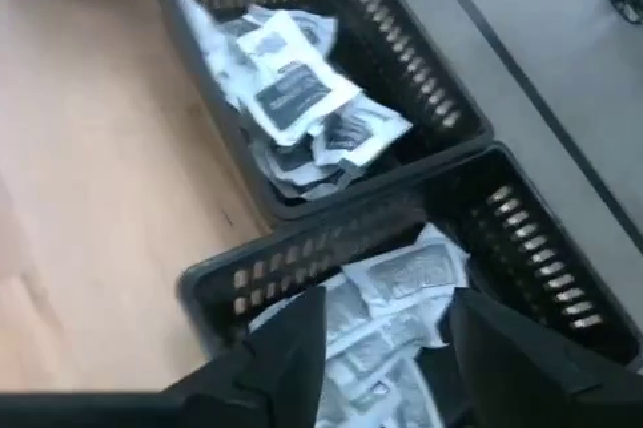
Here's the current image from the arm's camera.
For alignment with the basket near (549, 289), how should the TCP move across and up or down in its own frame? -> Shift 8.2 centimetres right and 4.1 centimetres down.
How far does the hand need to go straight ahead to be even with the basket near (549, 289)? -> That'd be 8.3 centimetres.
